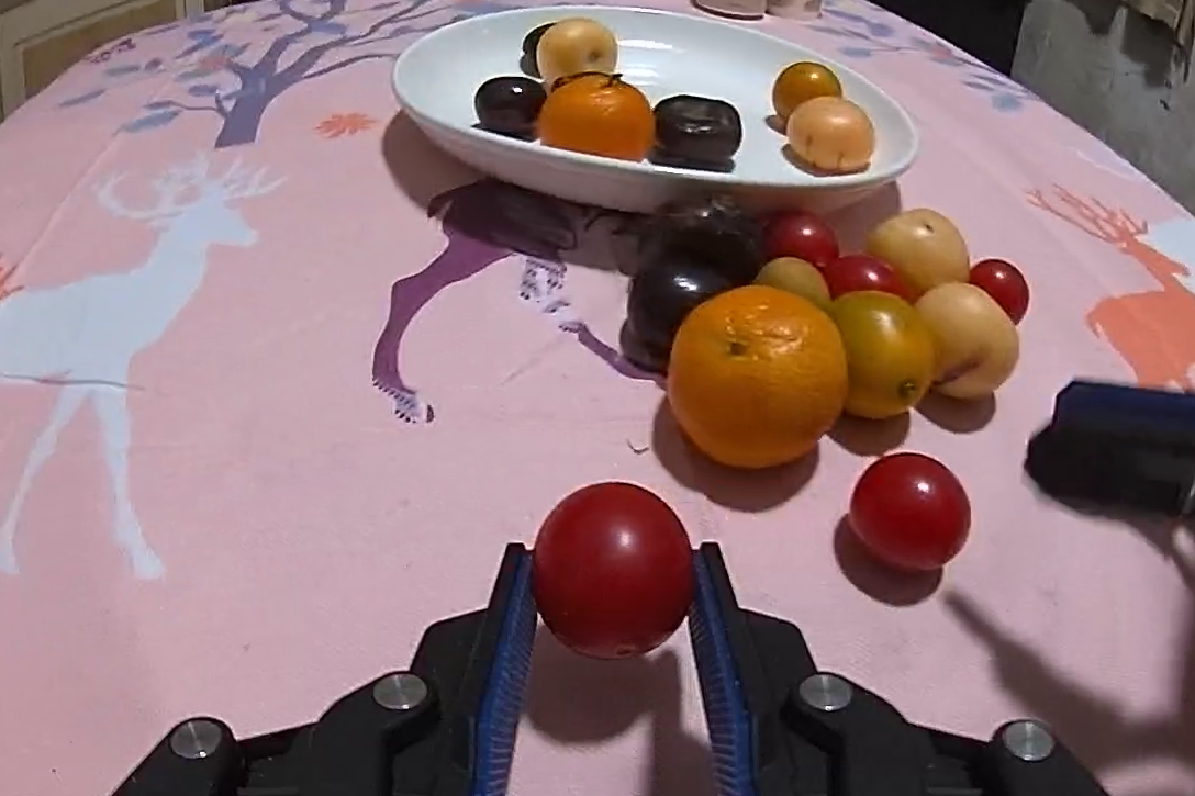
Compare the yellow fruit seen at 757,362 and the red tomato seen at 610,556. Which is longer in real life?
the yellow fruit

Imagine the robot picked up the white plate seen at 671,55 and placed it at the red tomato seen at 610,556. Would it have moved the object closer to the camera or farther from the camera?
closer

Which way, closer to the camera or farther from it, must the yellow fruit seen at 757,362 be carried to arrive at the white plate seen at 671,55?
farther

